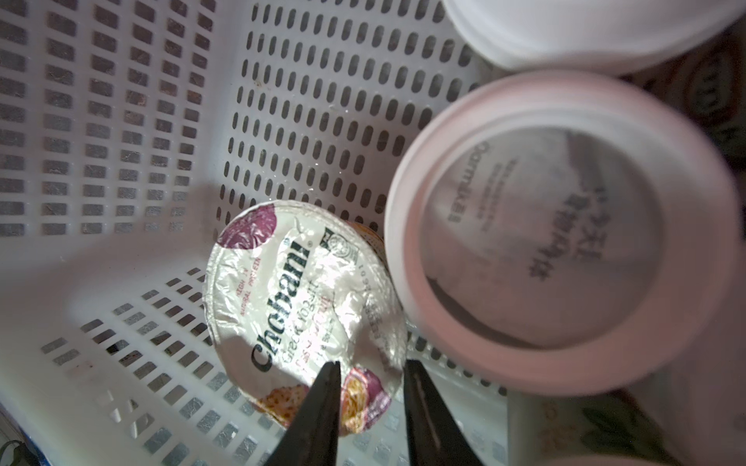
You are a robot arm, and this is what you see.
The left-right offset of the wide Chobani yogurt cup at <301, 303> with respect to the end effector is 1in left.
